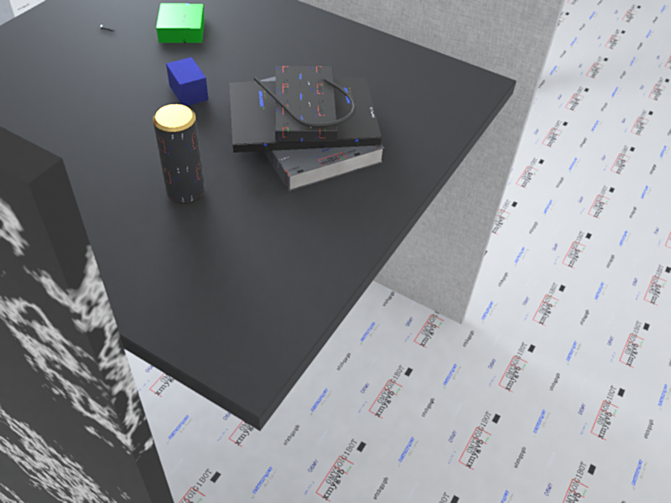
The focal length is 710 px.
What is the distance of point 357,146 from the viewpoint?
1.025 metres

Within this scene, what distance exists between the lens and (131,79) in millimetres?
1153

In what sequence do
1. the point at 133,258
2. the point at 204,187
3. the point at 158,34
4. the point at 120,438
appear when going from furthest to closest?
the point at 158,34 → the point at 204,187 → the point at 133,258 → the point at 120,438

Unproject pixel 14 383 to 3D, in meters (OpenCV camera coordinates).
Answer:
(-0.257, 0.106, 0.564)

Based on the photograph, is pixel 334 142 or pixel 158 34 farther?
pixel 158 34

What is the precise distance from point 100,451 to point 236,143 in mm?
537

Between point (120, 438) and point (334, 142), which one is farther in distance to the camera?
point (334, 142)

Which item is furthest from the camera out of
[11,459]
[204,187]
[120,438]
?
[204,187]

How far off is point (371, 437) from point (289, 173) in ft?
3.002

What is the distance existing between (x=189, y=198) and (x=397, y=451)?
3.155 ft

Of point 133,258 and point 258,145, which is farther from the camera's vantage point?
point 258,145

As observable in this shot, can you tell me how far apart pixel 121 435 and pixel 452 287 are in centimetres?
142.6

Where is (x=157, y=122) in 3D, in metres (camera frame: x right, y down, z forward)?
(-0.222, -0.160, 0.878)

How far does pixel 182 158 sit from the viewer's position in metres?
0.907

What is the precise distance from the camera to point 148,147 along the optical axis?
1.045m

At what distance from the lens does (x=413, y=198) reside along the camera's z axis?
100.1cm

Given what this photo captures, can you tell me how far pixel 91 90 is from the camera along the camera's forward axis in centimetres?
112.9

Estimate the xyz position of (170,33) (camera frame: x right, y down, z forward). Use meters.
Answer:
(-0.283, -0.375, 1.212)

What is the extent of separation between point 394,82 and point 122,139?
1.483ft

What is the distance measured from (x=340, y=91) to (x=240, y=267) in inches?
13.71

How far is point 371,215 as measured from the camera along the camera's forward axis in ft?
3.200

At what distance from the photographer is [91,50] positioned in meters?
1.200

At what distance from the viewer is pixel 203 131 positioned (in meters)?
1.076
